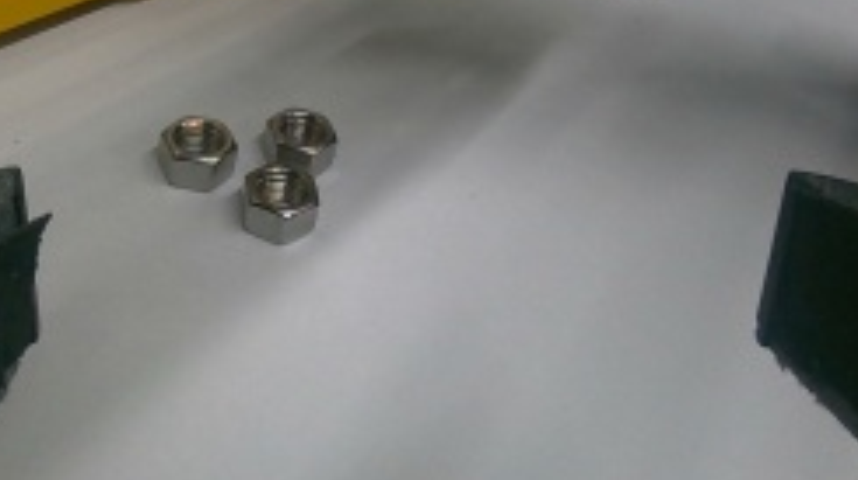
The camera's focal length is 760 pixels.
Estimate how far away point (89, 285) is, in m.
0.195
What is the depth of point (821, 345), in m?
0.077
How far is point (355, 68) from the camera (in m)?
0.296
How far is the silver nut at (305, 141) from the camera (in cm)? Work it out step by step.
Actual size ~ 2.2 cm
Opposite edges: (268, 130), (335, 150)
Apparent size = sqrt((335 - 268)**2 + (150 - 130)**2) = 70 px
Depth = focal length * actual size / apparent size = 760 * 2.2 / 70 = 23.9 cm
